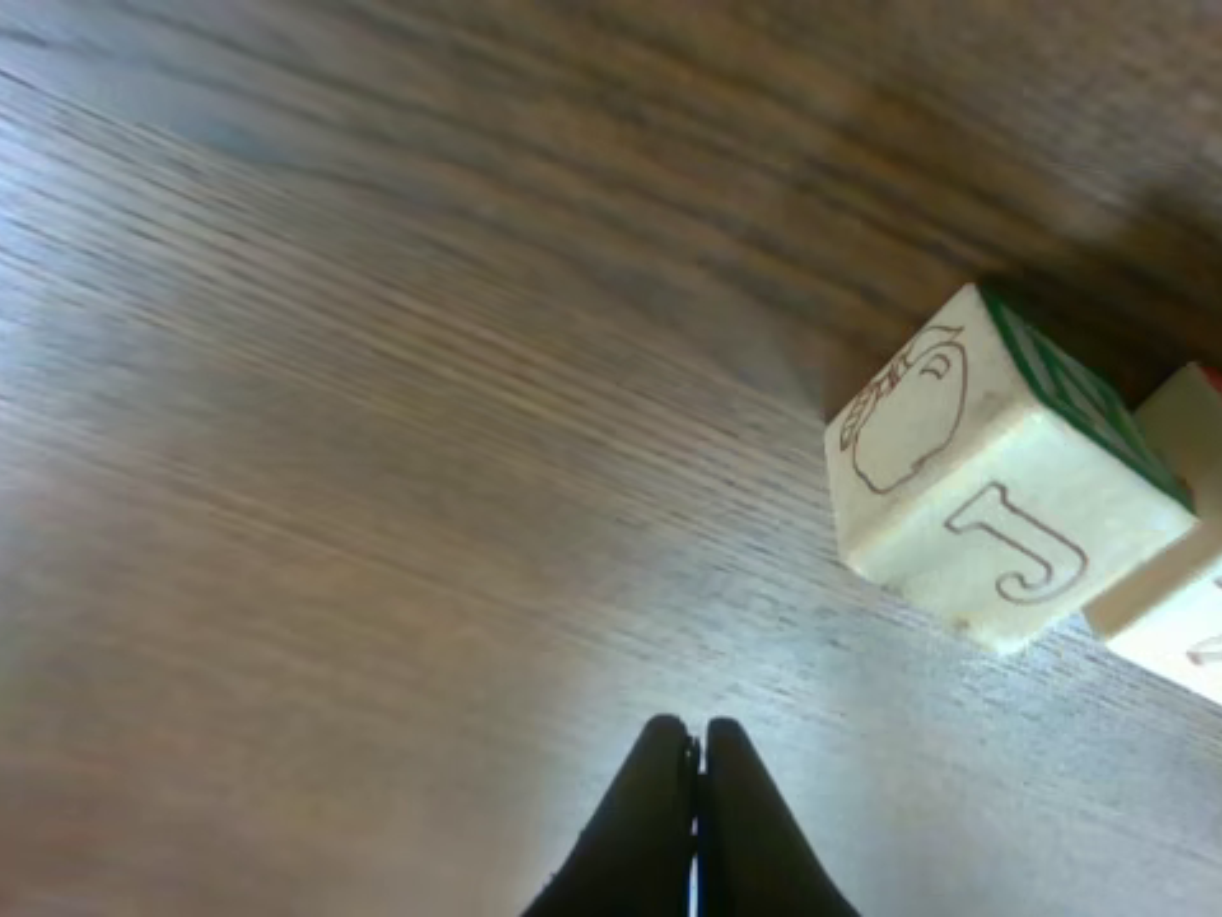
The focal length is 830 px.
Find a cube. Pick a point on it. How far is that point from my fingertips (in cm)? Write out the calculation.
Where the fingertips would meet: at (688, 759), depth ≈ 9.5 cm
Cube: at (1011, 497), depth ≈ 9.1 cm
Ahead = object depth − fingertip depth = 9.1 − 9.5 = -0.4 cm
Right of the fingertips ≈ 3.6 cm
Down from the fingertips ≈ -3.0 cm
Distance = √(ahead² + right² + down²) = √((-0.4)² + 3.6² + (-3.0)²) = 4.7 cm
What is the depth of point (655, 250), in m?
0.108
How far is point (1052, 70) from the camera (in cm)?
9.3
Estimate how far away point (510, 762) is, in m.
0.182
